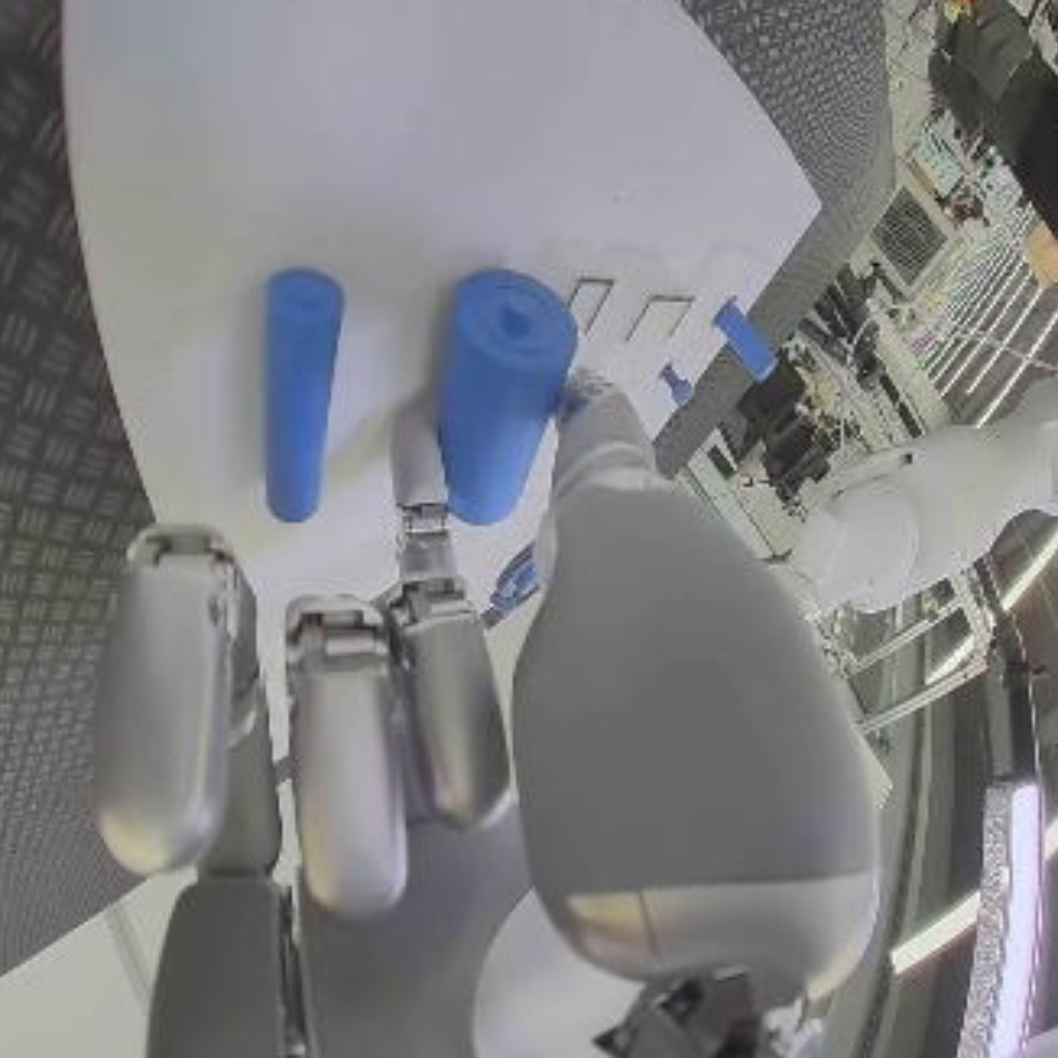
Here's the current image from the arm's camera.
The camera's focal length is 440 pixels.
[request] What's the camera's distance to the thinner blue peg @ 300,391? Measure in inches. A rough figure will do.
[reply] Around 3 in
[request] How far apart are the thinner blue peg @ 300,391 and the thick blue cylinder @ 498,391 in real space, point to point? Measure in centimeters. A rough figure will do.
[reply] Around 5 cm
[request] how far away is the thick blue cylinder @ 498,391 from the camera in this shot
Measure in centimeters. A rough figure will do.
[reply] Around 10 cm
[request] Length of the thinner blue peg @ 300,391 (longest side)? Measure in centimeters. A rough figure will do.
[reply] Around 5 cm
